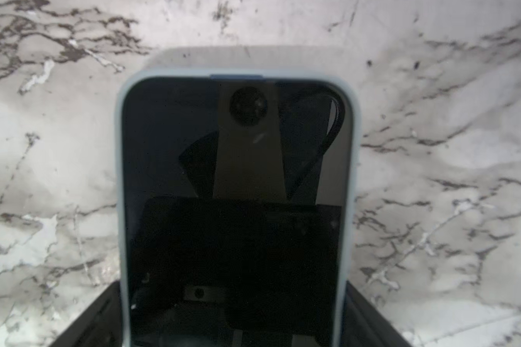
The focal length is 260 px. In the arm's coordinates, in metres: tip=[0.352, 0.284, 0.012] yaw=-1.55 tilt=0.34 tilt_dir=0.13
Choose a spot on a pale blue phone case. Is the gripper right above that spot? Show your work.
Pale blue phone case: at (121, 167)
Spot straight below the gripper: (228, 297)
Gap right in the image ≈ -0.034 m
Gap up in the image ≈ 0.046 m
Image right, in the arm's axes = (cos(yaw), sin(yaw)) = (cos(-1.55), sin(-1.55)) = (0.021, -1.000)
Image up, in the arm's axes = (-sin(yaw), cos(yaw)) = (1.000, 0.021)
Move = gap right × image right + gap up × image up = -0.034 × (0.021, -1.000) + 0.046 × (1.000, 0.021) = (0.045, 0.035) m
Target = tip + move = (0.352, 0.284) + (0.045, 0.035) = (0.397, 0.319) m
Length of the move = √(0.045² + 0.035²) = 0.057 m
Lined up (within 0.02 m)? 0.057 ≥ 0.02, so no
